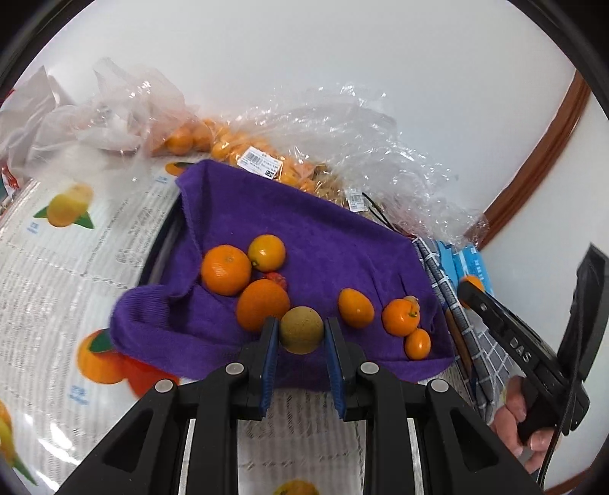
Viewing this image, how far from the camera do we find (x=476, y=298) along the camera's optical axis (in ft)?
0.526

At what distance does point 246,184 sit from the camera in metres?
0.253

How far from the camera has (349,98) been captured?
1.061ft

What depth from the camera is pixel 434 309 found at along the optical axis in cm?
26.8

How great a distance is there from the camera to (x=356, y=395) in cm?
6.8

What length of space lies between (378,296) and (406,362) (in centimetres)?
10.2

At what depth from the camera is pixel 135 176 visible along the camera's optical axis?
0.208 m

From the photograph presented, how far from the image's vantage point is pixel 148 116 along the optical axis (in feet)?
0.471

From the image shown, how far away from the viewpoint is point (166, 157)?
259mm

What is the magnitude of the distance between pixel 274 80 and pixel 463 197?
52.8 centimetres

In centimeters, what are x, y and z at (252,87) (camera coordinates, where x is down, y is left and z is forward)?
(-28.9, 7.9, 29.7)

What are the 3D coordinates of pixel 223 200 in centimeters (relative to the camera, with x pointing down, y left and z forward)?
(-7.0, 8.5, 24.3)

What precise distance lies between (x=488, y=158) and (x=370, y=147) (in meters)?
0.361

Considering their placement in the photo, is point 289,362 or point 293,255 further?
point 293,255

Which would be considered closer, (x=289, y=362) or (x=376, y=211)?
(x=289, y=362)

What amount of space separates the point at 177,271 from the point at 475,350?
0.378 meters

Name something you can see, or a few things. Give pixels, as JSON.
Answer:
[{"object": "table", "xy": [57, 267]}]

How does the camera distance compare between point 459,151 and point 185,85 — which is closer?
point 185,85
